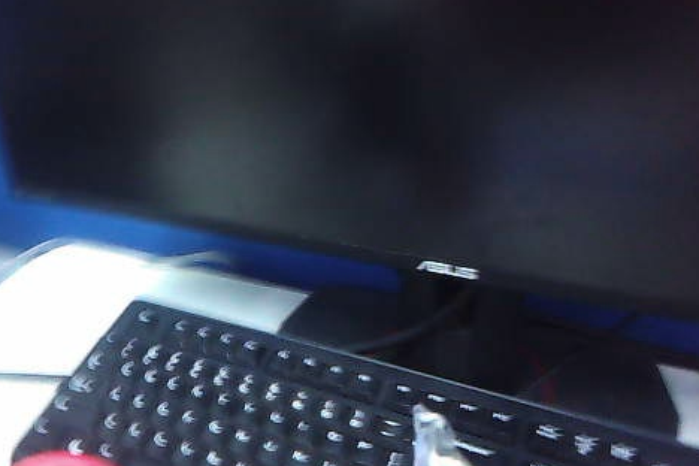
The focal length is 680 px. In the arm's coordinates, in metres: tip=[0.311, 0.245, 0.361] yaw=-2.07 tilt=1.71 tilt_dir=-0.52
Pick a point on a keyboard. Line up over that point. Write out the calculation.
Keyboard: at (299, 411)
Spot straight below the gripper: below the picture
Error right in the picture ≈ 0.006 m
Error up in the picture ≈ 0.245 m
Picture right, in the arm's axes = (cos(yaw), sin(yaw)) = (cos(-2.07), sin(-2.07)) = (-0.479, -0.878)
Picture up, in the arm's axes = (-sin(yaw), cos(yaw)) = (0.878, -0.479)
Move = error right * picture right + error up * picture up = 0.006 * (-0.479, -0.878) + 0.245 * (0.878, -0.479) = (0.212, -0.123) m
New position = tip + move = (0.311, 0.245) + (0.212, -0.123) = (0.523, 0.122) m
Length of the move = sqrt(0.212^2 + (-0.123)^2) = 0.245 m
Already lined up (within 0.02 m)? 0.245 >= 0.02, so no
